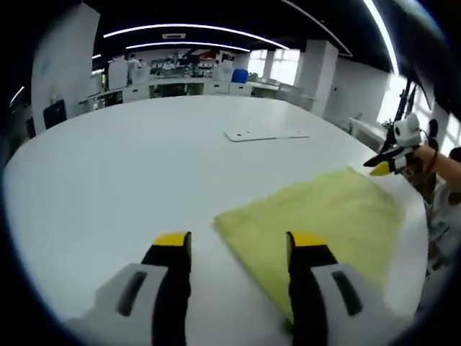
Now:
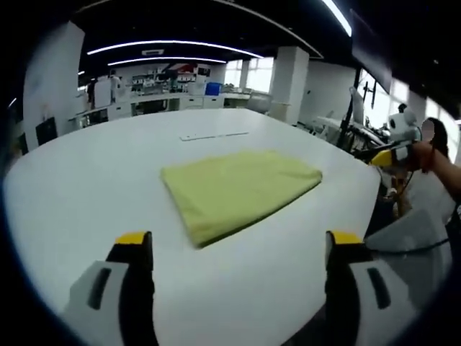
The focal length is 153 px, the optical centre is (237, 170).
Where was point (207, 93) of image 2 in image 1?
[233, 80]
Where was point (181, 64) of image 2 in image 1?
[203, 50]
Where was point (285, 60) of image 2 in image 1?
[314, 54]
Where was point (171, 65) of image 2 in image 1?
[193, 51]
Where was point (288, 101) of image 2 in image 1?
[315, 96]
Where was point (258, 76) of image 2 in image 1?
[283, 68]
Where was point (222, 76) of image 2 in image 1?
[246, 65]
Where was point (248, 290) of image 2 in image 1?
out of view
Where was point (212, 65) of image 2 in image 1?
[235, 53]
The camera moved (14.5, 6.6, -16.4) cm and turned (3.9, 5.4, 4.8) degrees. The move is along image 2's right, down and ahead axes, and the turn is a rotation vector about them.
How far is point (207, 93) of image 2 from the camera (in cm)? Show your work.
In image 1: (233, 80)
Lens distortion: too large to triangulate
Estimated depth ≈ 251.3 cm
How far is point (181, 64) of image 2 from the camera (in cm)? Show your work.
In image 1: (203, 50)
Lens distortion: too large to triangulate
Estimated depth ≈ 517.9 cm
